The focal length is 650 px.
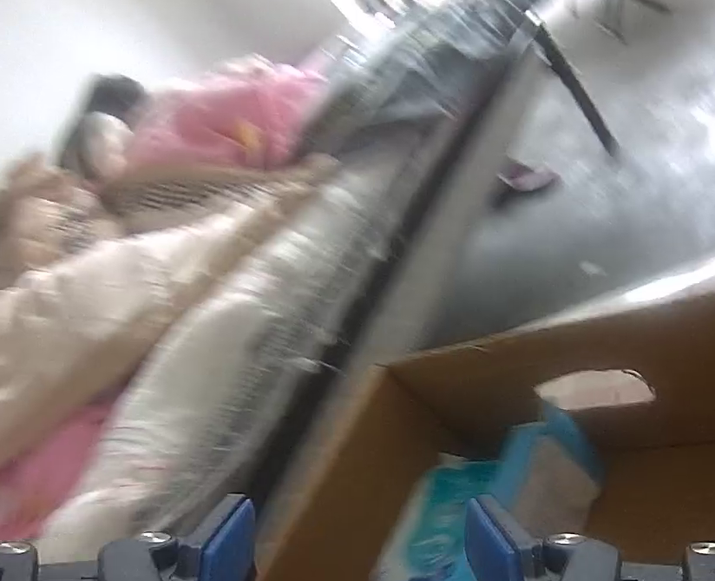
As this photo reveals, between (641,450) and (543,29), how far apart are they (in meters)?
1.249

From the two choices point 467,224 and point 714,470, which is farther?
point 467,224

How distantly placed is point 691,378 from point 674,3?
2.043 metres

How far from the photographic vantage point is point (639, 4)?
201.3 centimetres

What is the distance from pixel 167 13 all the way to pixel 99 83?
1.275 meters

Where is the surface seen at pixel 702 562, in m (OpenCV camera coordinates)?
(0.048, 0.037, 0.076)

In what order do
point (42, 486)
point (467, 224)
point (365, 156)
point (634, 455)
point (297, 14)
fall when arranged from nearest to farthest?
point (634, 455)
point (42, 486)
point (365, 156)
point (467, 224)
point (297, 14)

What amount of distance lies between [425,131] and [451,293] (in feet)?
2.050

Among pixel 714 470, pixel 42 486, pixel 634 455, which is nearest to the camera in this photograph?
pixel 714 470

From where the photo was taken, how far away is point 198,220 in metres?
0.906

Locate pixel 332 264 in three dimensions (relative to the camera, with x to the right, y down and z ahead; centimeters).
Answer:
(-2.8, -3.0, 74.2)

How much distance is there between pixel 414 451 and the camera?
1.370ft

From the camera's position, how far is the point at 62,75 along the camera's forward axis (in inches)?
100.21

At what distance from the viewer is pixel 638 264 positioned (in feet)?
3.650

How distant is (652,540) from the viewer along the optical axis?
11.85 inches

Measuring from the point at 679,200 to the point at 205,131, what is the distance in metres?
0.885

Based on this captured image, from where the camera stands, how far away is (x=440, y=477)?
1.329 ft

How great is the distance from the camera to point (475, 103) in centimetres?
104.2

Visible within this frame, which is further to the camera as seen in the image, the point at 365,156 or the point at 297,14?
the point at 297,14

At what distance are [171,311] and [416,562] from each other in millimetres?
458

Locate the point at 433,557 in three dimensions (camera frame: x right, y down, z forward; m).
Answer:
(0.044, 0.153, 0.352)

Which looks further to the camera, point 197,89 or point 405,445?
point 197,89

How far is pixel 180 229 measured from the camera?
2.720 feet
